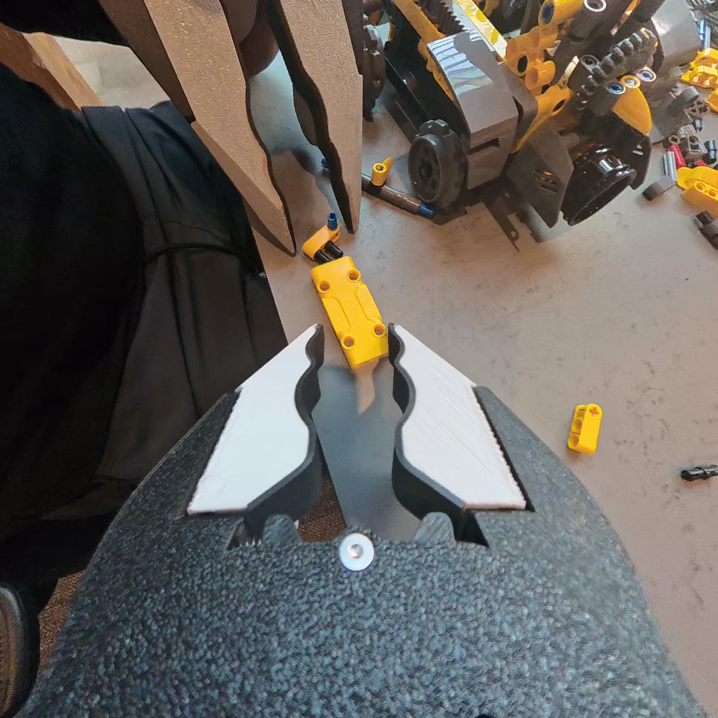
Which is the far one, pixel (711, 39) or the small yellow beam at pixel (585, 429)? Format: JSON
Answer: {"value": "pixel (711, 39)"}
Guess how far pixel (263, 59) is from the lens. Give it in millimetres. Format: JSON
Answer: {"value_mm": 162}
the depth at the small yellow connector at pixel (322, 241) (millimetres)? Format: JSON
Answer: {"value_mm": 160}
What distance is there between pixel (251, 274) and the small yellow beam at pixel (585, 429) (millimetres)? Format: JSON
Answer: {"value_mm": 300}
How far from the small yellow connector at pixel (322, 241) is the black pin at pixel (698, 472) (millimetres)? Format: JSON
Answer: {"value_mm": 213}
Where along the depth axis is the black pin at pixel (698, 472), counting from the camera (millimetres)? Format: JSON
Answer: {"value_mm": 140}
